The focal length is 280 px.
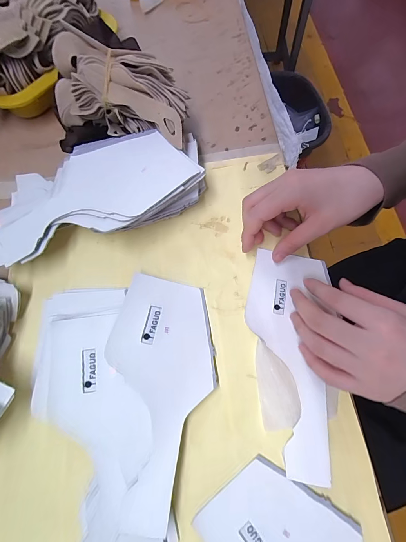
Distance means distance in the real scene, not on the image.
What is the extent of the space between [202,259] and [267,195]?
0.096 meters

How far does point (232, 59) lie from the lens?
362 millimetres

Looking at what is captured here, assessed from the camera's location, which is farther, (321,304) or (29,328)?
(29,328)

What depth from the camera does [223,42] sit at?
0.374 m

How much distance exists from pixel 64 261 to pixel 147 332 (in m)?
0.125

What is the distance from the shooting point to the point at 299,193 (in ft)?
0.779

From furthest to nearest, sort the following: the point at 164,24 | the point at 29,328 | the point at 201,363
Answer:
the point at 164,24 → the point at 29,328 → the point at 201,363

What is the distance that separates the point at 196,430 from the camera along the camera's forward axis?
0.856 feet

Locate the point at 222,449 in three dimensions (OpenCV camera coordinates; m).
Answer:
(0.019, 0.152, 0.254)

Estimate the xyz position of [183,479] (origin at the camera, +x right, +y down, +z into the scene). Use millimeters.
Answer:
(-14, 172, 251)

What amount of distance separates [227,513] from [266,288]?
18.8 cm

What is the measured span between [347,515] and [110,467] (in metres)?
0.195

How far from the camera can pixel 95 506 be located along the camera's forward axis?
0.241 m

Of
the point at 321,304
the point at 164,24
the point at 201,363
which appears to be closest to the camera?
the point at 321,304

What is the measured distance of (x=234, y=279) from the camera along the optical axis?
29.2 centimetres

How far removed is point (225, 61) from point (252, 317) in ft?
1.152

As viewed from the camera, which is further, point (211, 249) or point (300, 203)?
point (211, 249)

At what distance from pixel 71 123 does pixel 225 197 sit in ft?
0.629

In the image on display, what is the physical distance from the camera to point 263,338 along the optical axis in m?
0.266

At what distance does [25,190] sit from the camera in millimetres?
311

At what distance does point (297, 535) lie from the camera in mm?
234

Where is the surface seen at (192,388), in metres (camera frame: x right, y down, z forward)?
(-0.007, 0.101, 0.256)
